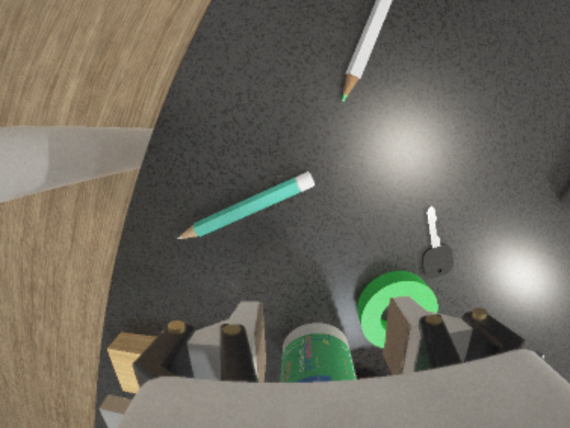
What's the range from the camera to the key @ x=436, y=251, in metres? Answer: 0.228 meters
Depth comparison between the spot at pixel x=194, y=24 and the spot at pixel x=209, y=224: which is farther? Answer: The spot at pixel x=194, y=24
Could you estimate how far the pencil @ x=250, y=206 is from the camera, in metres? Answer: 0.218 meters
